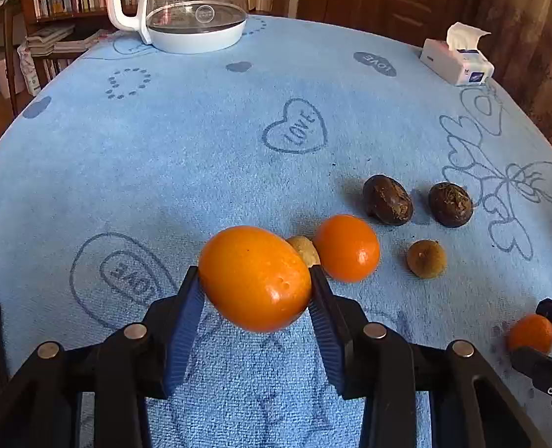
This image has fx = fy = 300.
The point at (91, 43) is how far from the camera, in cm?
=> It's roughly 121.3 cm from the lens.
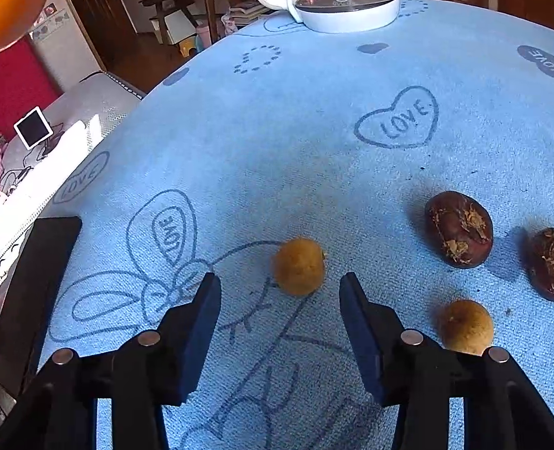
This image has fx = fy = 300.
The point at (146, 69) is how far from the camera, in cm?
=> It's roughly 258.8 cm from the lens.
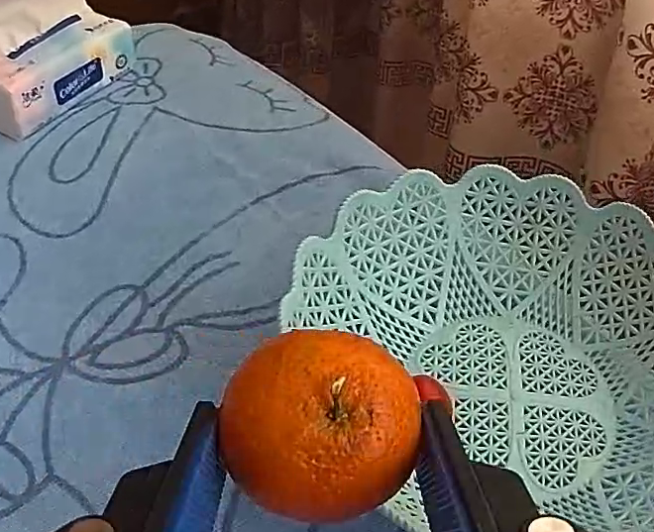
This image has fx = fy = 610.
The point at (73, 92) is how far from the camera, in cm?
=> It's roughly 42.6 cm from the lens.
